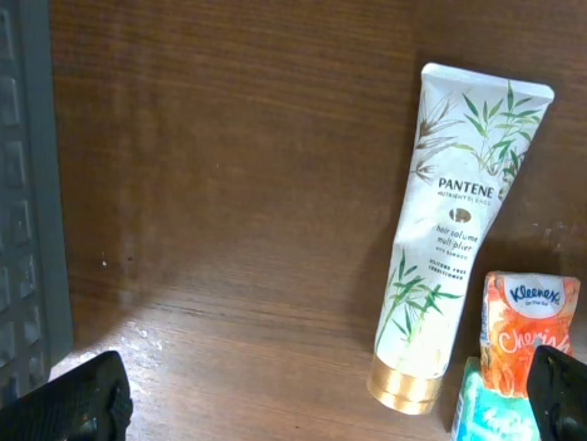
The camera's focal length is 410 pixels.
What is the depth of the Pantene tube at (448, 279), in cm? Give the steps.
Real size ≈ 21.3 cm
Endpoints: (423, 412), (489, 75)
Size in the image = √((489 - 423)² + (412 - 75)²) = 343 px
Depth = focal length × real size / size in the image = 410 × 21.3 / 343 = 25.5 cm
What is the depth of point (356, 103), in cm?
26.2
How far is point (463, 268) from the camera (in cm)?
23.7
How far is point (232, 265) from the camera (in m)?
0.301
